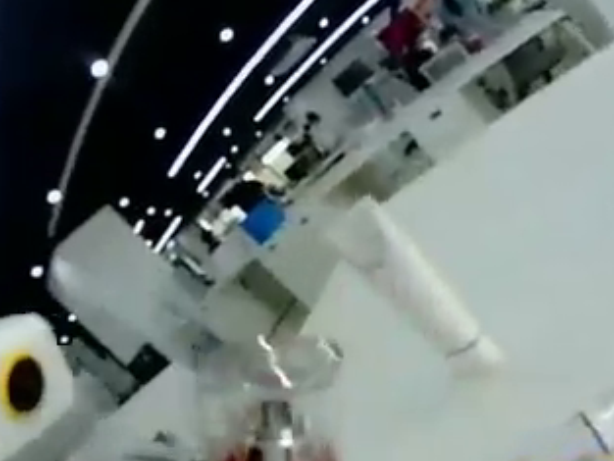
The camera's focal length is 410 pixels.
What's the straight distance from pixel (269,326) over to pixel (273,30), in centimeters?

About 340.4 cm, straight-line.

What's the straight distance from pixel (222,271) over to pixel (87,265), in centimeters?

About 180.3 cm, straight-line.

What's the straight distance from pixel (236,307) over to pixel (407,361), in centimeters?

About 355.3 cm, straight-line.

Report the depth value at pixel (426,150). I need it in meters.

About 2.276 m from the camera.

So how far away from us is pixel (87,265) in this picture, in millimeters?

4192 mm, roughly.

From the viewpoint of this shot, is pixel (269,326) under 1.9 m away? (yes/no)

no

